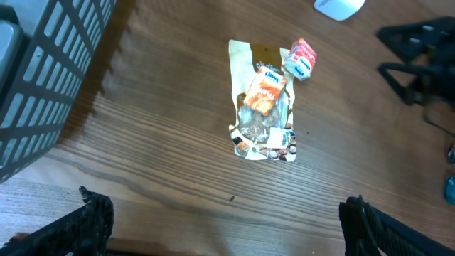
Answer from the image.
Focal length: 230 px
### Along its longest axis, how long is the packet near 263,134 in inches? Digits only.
8.8

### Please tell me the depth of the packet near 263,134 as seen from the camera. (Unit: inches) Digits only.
17.1

